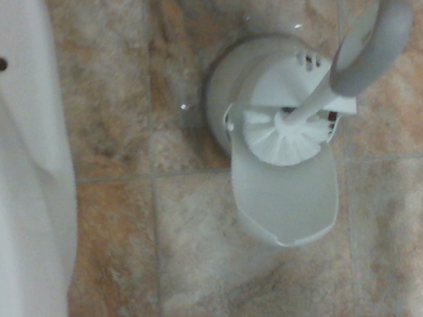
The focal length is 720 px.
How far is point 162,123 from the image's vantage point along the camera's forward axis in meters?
0.744

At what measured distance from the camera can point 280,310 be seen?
76.4 centimetres

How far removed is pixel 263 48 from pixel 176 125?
123 mm

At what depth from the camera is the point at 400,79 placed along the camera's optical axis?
751mm

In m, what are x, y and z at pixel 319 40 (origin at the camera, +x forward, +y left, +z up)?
(0.746, -0.113, 0.124)

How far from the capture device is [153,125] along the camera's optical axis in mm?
744

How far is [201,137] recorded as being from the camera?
29.50 inches

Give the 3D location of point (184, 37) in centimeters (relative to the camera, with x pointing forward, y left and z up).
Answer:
(74.0, 2.8, 12.5)

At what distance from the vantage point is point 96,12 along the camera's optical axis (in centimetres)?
73.2

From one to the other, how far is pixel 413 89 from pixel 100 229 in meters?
0.355

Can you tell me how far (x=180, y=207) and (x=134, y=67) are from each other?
15.3 centimetres

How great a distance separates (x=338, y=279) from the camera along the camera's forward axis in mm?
766

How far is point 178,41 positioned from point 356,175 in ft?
0.765

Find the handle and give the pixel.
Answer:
(375, 47)

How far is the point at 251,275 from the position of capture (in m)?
0.760
